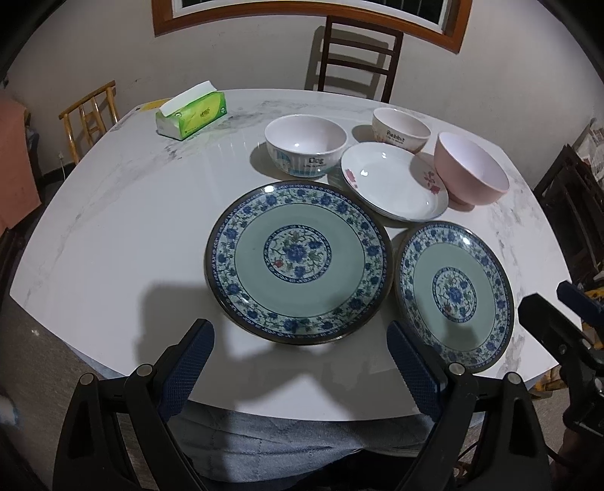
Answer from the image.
In this picture, how far from the camera is pixel (348, 314)?
[A] 210 mm
[B] 57 mm
[C] 110 mm
Answer: [A] 210 mm
Compare the white marble table at (132, 234) with the green tissue pack at (193, 113): which one is closer to the camera?
[A] the green tissue pack
[B] the white marble table
Answer: [B] the white marble table
Along the viewing direction, how far away is pixel (127, 349)?
[A] 185 mm
[B] 57 mm
[C] 102 mm
Answer: [A] 185 mm
